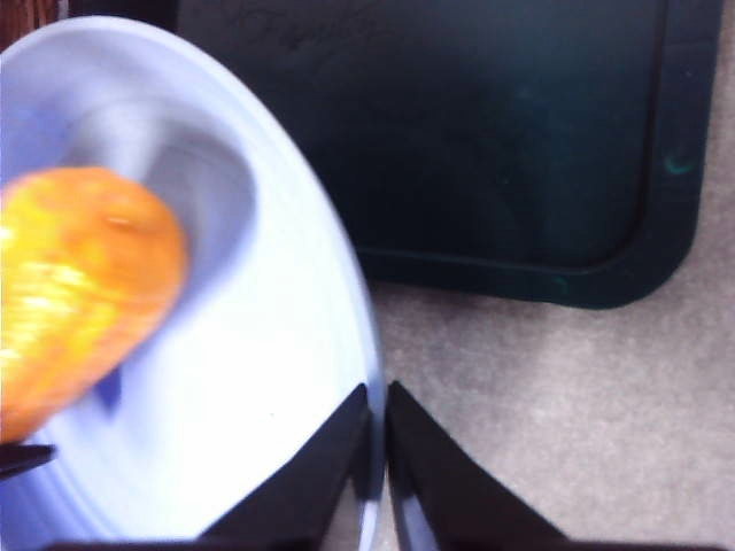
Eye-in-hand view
Where along the depth axis is the plate near (288, 380), counting from the camera?
about 5.2 in
Tell me the distance from the camera to the corn near (80, 288).
about 4.8 in
Work out how far point (697, 153) is from the camera's viewpoint.
about 5.2 in
please estimate depth for point (680, 149)
about 5.3 in
How much distance separates the camera from point (612, 385)?
about 5.9 in
